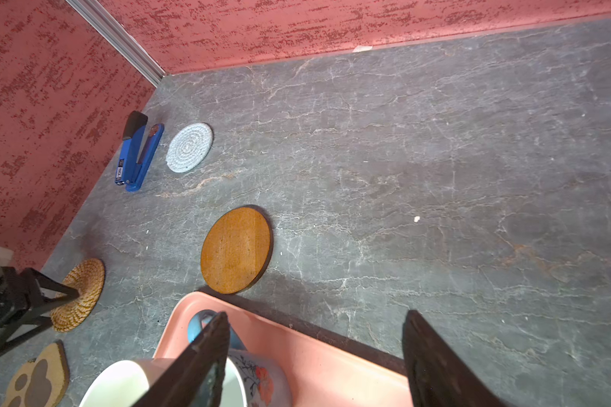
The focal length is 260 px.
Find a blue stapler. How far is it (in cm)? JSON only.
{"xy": [131, 173], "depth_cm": 48.9}
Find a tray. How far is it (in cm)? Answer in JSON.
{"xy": [338, 383], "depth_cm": 24.5}
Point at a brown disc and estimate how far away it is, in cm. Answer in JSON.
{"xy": [237, 244], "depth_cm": 34.8}
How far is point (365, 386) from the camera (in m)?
0.237
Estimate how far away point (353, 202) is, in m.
0.327
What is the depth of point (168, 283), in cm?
37.3
